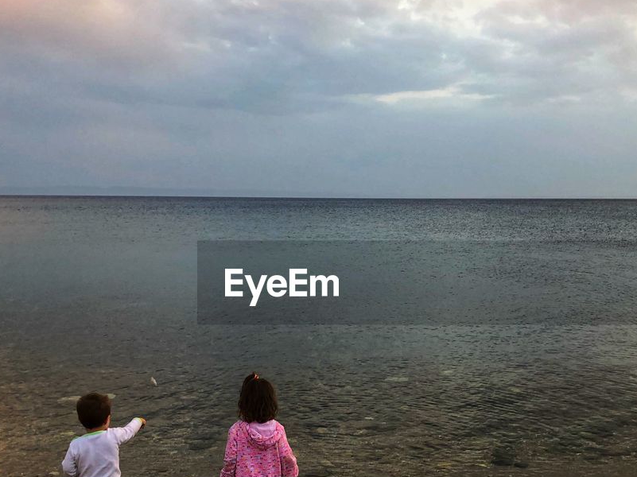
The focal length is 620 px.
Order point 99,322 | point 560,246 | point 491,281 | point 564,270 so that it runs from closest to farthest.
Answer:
point 99,322
point 491,281
point 564,270
point 560,246

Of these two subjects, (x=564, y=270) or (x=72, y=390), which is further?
(x=564, y=270)

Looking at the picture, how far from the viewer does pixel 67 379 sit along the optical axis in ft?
42.4

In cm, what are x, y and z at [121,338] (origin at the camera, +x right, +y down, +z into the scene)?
(-532, 273, 1689)

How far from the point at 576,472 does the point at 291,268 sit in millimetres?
28502

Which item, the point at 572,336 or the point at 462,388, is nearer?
the point at 462,388

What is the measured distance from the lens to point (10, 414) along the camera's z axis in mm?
10705

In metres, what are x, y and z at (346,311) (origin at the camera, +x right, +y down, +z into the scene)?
(0.99, 2.58, 21.54)

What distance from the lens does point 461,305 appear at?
75.4 ft

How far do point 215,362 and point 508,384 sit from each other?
6685mm

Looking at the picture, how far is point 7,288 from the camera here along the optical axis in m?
25.3

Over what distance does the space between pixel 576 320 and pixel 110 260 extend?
2749 centimetres

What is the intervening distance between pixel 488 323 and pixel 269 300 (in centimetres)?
828

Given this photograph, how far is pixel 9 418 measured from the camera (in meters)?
10.5

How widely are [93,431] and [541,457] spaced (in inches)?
249

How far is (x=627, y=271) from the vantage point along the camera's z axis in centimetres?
3519

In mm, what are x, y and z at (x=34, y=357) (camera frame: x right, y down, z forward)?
(-6612, 2802, 14635)

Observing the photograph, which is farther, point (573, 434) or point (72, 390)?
point (72, 390)

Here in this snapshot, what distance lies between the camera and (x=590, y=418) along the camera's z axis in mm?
10509

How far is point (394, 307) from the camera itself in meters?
22.5

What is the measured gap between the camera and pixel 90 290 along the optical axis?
2545 cm

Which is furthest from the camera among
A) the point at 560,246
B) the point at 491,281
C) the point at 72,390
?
the point at 560,246

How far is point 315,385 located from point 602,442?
5.64m
